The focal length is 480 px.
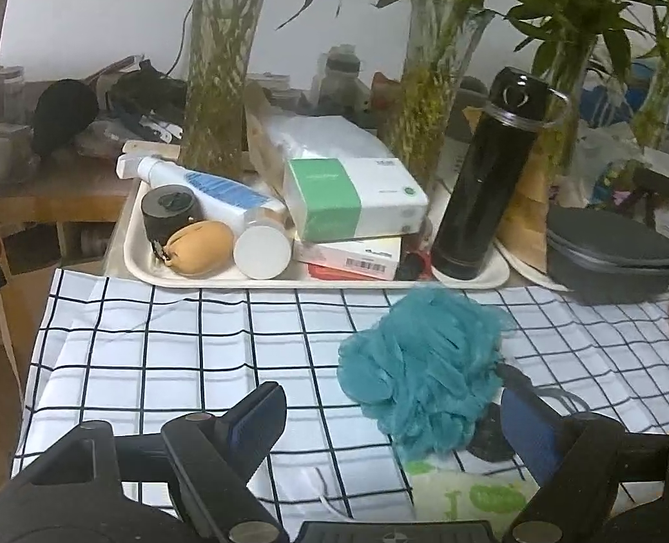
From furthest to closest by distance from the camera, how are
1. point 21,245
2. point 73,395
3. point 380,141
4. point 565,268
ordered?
point 21,245 > point 380,141 > point 565,268 > point 73,395

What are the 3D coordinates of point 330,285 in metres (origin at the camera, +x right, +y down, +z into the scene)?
(-0.004, 0.013, 0.467)

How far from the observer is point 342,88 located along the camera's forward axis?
0.882m

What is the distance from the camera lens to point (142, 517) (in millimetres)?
62

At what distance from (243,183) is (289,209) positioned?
0.348ft

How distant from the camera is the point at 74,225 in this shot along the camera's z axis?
2.467 feet

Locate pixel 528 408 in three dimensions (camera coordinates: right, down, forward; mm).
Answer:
(50, 36, 114)

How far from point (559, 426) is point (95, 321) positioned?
0.383 meters

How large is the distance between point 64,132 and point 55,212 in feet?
0.455

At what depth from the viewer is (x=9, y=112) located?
757mm

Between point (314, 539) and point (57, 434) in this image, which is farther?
point (57, 434)

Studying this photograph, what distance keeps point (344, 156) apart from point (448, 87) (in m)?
0.157

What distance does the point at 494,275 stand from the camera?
0.544m

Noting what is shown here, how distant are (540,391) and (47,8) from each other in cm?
117.1

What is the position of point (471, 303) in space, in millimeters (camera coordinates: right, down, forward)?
(100, 23, 339)

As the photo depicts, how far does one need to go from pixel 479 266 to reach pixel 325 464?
31.7 centimetres

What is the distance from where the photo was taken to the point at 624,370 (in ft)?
1.460

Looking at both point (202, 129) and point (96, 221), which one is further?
point (96, 221)

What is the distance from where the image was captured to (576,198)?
0.731 metres

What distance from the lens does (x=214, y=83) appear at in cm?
50.9

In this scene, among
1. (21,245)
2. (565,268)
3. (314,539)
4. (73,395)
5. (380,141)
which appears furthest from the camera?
(21,245)

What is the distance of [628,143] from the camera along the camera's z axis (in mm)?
690

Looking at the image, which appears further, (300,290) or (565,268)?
(565,268)
